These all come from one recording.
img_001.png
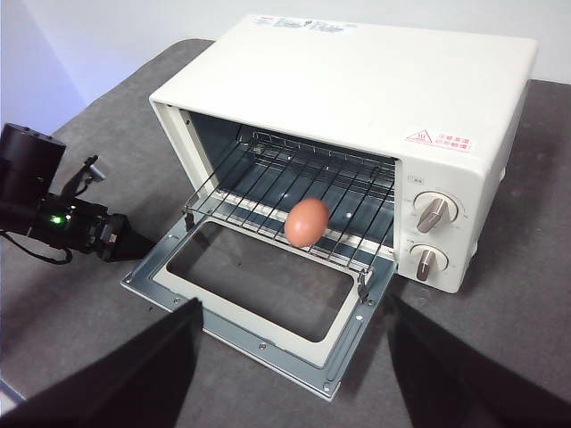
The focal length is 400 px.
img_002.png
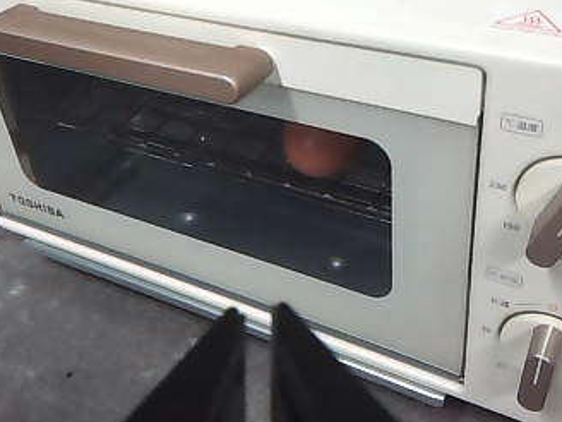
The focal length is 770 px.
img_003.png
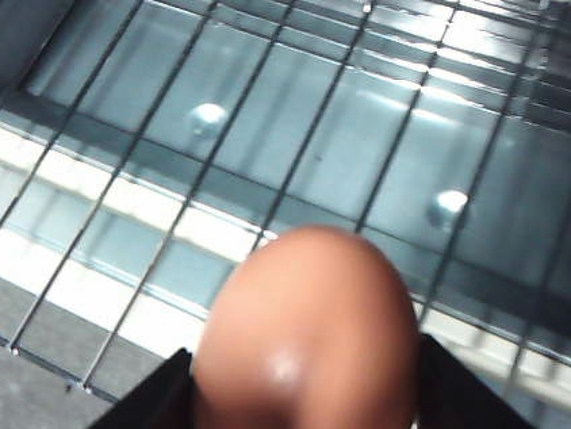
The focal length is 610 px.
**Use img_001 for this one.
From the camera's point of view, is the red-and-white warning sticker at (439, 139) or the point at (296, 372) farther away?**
point at (296, 372)

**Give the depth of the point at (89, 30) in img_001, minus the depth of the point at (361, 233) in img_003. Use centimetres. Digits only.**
83.4

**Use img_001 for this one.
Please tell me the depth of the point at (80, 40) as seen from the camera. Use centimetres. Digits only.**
109.1

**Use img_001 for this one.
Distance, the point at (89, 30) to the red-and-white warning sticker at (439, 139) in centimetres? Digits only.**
105.8

